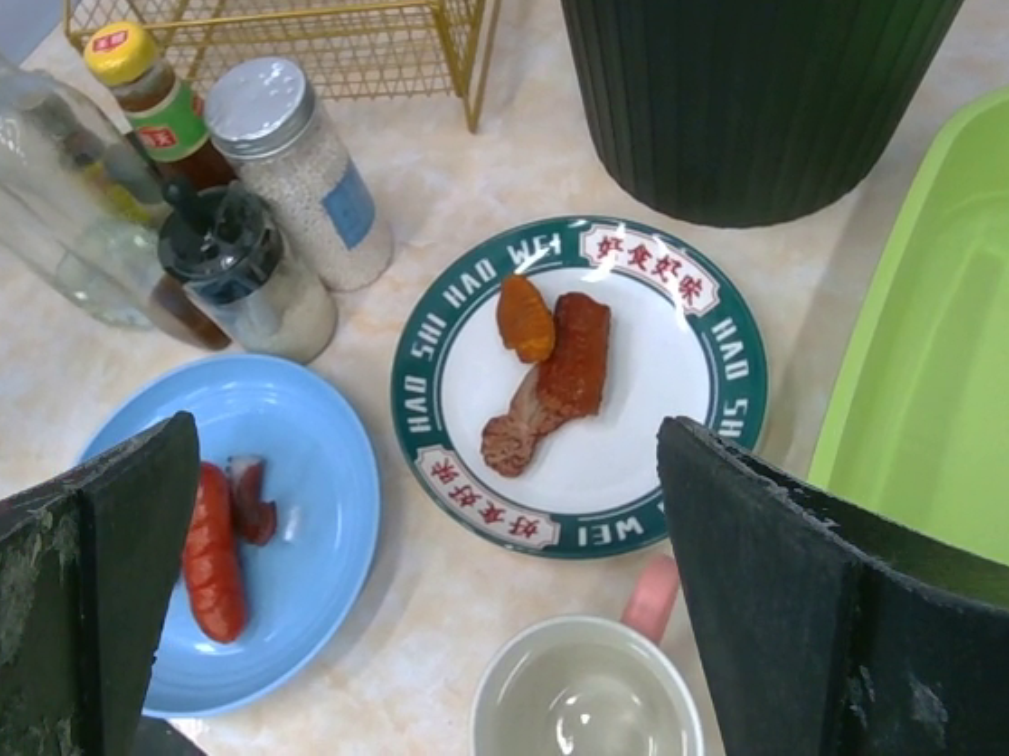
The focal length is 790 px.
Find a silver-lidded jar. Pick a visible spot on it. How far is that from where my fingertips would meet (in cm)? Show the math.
Where the fingertips would meet: pixel (426, 435), depth ≈ 14.9 cm
Silver-lidded jar: pixel (279, 141), depth ≈ 38.9 cm
Ahead = object depth - fingertip depth = 38.9 - 14.9 = 24.0 cm
Right of the fingertips ≈ -7.9 cm
Down from the fingertips ≈ -11.3 cm
Straight-line distance = √(ahead² + right² + down²) = √(24.0² + (-7.9)² + (-11.3)²) = 27.7 cm
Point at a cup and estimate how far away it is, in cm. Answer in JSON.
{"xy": [583, 688], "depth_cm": 33.9}
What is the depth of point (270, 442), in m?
0.462
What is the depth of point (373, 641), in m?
0.404
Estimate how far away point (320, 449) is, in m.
0.452
